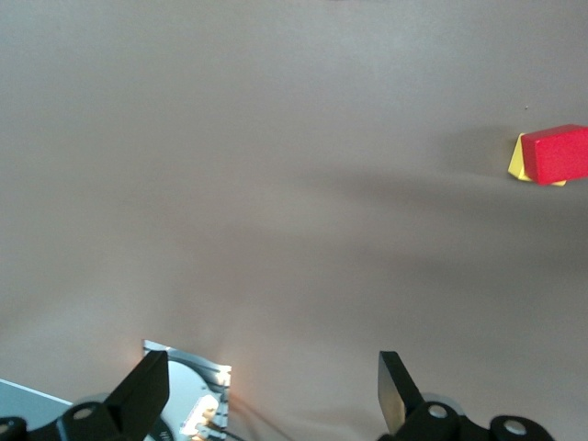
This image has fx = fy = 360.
Prompt: Which way should the end effector shift to line up with the red block, left or right?
Response: right

Prompt: What is the forward (approach-axis) distance from the jaw tips to the red block? No need to be exact.
Response: ~8 inches

Prompt: Where is the red block vertically relative to where my hand is pointing, in the wrist camera image? No need to be exact.
Response: up 5 inches

